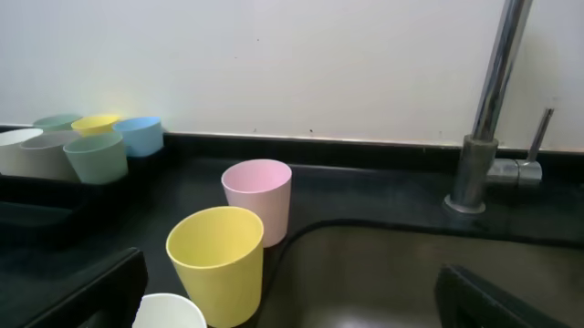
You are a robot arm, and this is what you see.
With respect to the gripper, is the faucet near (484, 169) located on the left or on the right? Right for the faucet near (484, 169).
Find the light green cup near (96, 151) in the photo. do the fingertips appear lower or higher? In the photo, the fingertips appear lower than the light green cup near (96, 151).
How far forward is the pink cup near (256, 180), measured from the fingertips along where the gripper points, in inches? Something like 9.3 inches.
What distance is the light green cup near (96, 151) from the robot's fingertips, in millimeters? roughly 407 millimeters
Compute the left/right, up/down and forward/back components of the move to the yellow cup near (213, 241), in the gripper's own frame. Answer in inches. The TCP reaches the yellow cup near (213, 241) after a tool-frame translation of 2.9 inches to the left, 4.6 inches down and 5.5 inches forward.
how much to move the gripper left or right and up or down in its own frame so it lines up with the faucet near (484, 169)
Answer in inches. In the gripper frame, pointing the fingers straight at the faucet near (484, 169) calls for a shift of 8.9 inches to the right and 3.7 inches down.
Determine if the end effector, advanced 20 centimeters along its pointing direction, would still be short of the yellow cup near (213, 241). no
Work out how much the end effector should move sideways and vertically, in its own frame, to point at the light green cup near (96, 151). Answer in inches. It's 10.6 inches to the left and 3.8 inches down.
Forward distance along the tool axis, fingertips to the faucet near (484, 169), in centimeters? Around 24.4 centimeters forward.
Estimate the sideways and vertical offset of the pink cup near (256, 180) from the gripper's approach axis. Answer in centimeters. To line the gripper up with the pink cup near (256, 180) in its own frame, it should move 4.5 centimeters to the left and 10.7 centimeters down.
